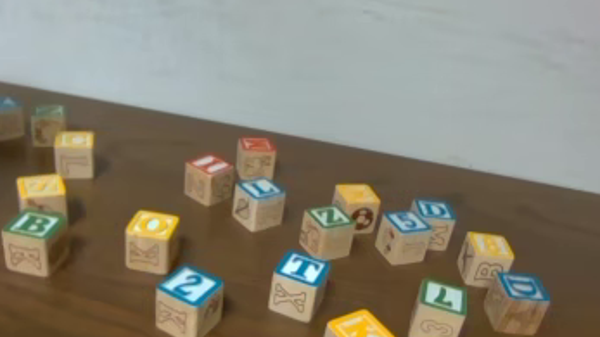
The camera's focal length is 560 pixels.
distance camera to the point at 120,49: 0.612 m
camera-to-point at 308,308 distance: 0.348 m
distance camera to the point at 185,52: 0.604 m
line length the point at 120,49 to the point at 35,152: 0.161 m
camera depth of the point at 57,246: 0.362 m
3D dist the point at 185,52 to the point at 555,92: 0.379 m
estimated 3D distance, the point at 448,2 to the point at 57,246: 0.407 m
